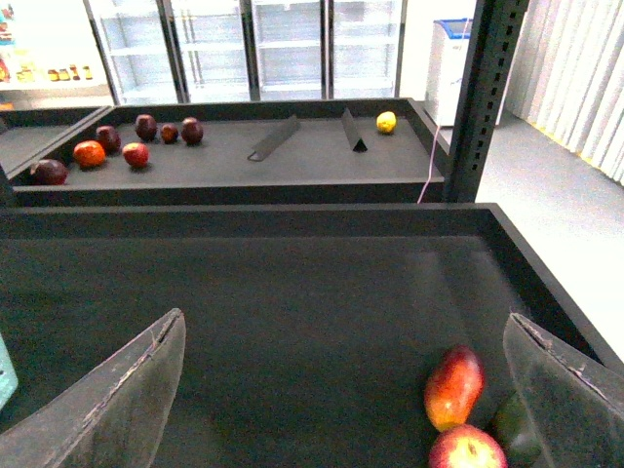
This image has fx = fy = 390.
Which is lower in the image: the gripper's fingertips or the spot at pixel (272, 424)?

The spot at pixel (272, 424)

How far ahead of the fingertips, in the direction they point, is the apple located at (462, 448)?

About 16 centimeters

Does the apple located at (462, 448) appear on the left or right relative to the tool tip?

Right

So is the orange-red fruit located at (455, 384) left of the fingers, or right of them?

Right

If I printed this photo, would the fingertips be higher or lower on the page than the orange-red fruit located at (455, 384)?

Higher

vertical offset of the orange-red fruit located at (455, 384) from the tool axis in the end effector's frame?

32 centimeters down

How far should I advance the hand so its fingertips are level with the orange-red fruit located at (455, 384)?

About 25 centimeters

